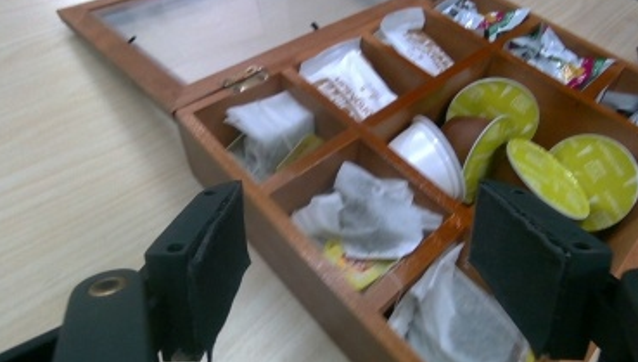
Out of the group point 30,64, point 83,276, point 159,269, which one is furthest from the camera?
point 30,64

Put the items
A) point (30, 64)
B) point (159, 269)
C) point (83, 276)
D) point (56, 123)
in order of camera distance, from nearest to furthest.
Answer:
1. point (159, 269)
2. point (83, 276)
3. point (56, 123)
4. point (30, 64)

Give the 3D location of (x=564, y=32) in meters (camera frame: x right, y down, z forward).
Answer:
(0.175, -0.106, 0.264)

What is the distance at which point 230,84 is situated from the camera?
0.663 feet

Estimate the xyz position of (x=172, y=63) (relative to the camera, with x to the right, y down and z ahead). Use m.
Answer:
(-0.109, -0.087, 0.278)

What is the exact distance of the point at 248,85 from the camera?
20.2 cm

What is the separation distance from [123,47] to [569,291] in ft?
0.870

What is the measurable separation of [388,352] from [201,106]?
0.140 meters

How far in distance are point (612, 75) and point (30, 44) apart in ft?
1.352

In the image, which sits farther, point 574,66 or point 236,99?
point 574,66

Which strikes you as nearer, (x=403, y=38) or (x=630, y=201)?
(x=630, y=201)

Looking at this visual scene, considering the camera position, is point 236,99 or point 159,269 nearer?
point 159,269

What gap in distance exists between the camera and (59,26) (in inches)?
11.86

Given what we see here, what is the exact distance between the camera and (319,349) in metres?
0.173

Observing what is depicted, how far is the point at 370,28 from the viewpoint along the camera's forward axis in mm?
243

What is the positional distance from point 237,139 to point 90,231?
92mm

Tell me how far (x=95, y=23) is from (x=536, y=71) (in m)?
0.302

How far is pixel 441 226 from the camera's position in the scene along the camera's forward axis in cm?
15.8

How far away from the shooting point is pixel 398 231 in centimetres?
15.1

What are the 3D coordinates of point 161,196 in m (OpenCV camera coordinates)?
(-0.090, 0.009, 0.215)

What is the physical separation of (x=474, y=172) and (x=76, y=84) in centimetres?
26.9

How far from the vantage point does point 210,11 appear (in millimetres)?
325

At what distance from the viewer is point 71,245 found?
192 millimetres
